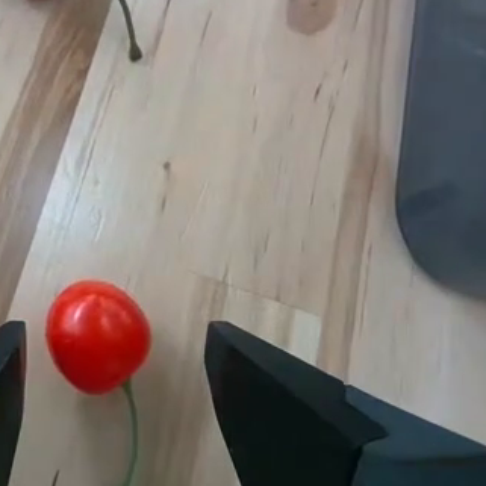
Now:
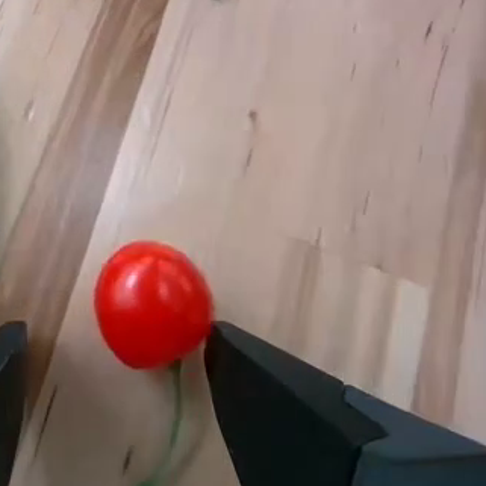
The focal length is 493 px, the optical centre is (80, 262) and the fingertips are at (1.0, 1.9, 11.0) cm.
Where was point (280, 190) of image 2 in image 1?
[192, 232]
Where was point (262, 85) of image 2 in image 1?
[176, 139]
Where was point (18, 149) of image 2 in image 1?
out of view
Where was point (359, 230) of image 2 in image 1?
[260, 268]
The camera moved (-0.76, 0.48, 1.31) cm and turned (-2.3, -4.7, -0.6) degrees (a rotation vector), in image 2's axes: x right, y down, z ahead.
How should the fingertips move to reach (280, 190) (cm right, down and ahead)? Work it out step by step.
Match in image 1: (192, 232)
Lens distortion: small
Without the rotation = (192, 232) rotated by (2.3, 4.7, 0.6) degrees = (236, 213)
Disparity in x = 236 − 280 = -44 px
Pixels from centre = 236 − 80 = 156 px
Depth = (focal length × move right − pixels from centre × move ahead) / disparity = (493 × (-0.76) − 156 × 1.31) / (-44) = (-374.68 − 204.36) / (-44) = -579.04 / (-44) = 13.2 cm
Right of the camera = (x − centre x) × depth / focal length = (280 − 80) × 13.2 / 493 = 5.4 cm
Down from the camera = (y − centre y) × depth / focal length = (190 − 262) × 13.2 / 493 = -1.9 cm
From the fingertips = (right, down, depth) − fingertips = (5.4, -1.9, 13.2) − (1.0, 1.9, 11.0) = (4.4, -3.8, 2.2) cm
Between the fingers? no
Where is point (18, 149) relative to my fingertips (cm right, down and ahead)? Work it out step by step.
Match in image 1: out of view, so can't triangulate
Estimated depth ≈ 11.9 cm
Right of the camera = (x − centre x) × depth / focal length = (18 − 80) × 11.9 / 493 = -1.5 cm
Down from the camera = (y − centre y) × depth / focal length = (149 − 262) × 11.9 / 493 = -2.7 cm
From the fingertips = (right, down, depth) − fingertips = (-1.5, -2.7, 11.9) − (1.0, 1.9, 11.0) = (-2.5, -4.6, 0.9) cm
Between the fingers? no
